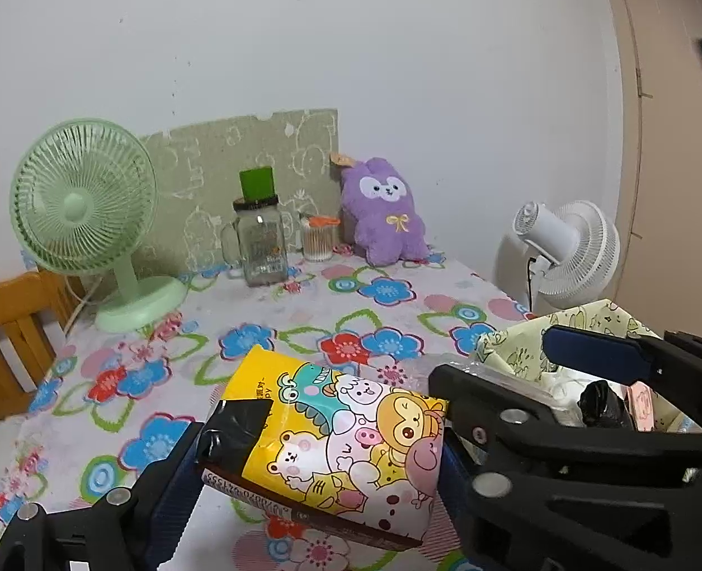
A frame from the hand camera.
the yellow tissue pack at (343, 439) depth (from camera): 9.1cm
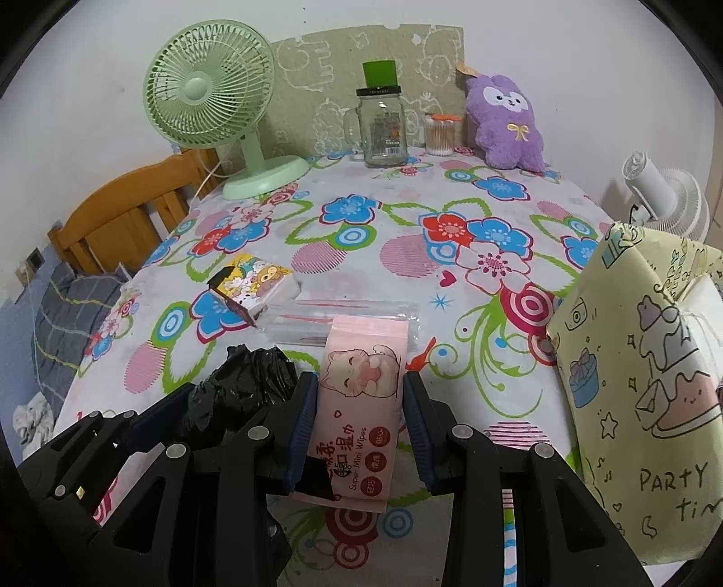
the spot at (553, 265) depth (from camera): 21.1cm
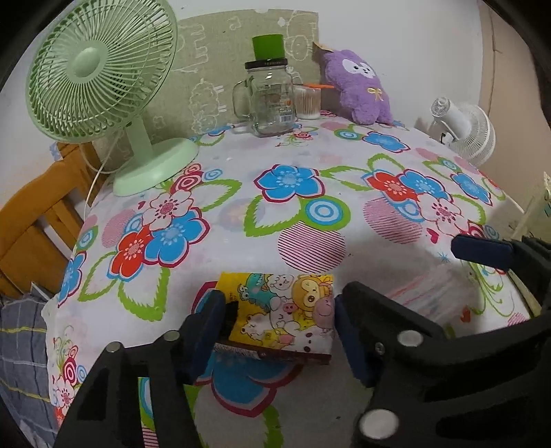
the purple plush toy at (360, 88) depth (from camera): 33.3cm
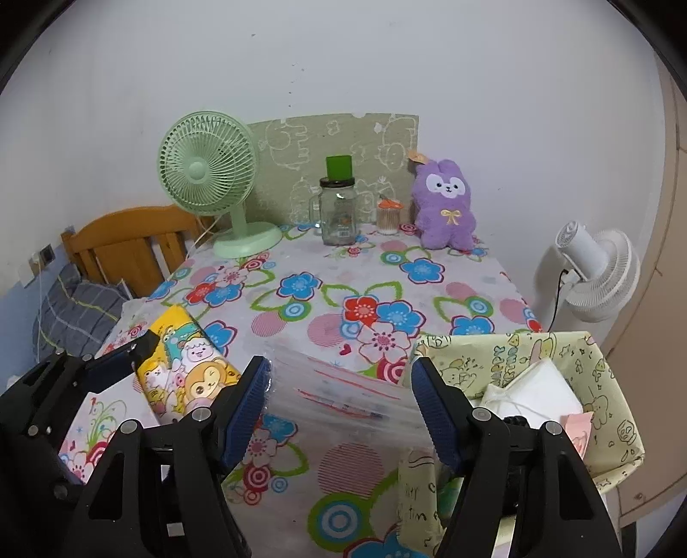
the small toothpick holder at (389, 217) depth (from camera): 56.8cm
